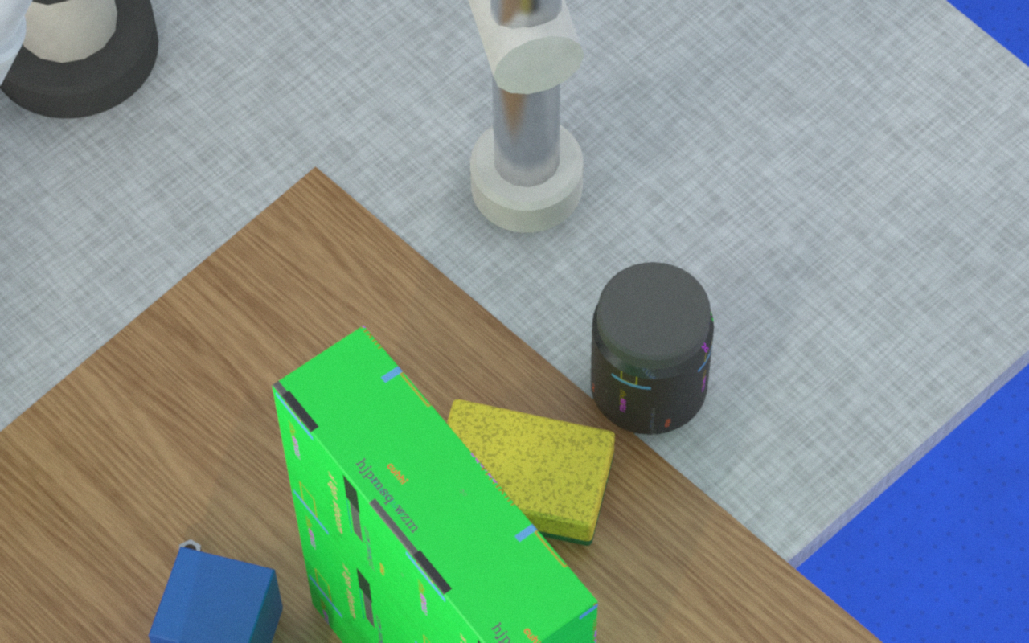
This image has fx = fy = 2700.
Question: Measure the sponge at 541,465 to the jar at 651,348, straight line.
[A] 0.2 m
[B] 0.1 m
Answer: B

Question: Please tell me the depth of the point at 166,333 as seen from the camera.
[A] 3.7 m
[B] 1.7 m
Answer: B

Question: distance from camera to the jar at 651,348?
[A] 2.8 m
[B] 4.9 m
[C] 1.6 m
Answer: C

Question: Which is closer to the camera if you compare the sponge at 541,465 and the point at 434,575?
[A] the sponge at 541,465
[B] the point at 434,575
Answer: B

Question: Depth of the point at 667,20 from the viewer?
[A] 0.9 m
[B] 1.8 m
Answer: B

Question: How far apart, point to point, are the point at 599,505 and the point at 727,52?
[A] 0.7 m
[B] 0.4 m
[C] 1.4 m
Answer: B

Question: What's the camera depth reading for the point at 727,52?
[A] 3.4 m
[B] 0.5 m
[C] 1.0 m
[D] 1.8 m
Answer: D

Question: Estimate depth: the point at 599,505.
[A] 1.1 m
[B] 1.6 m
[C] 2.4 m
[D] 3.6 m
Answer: B

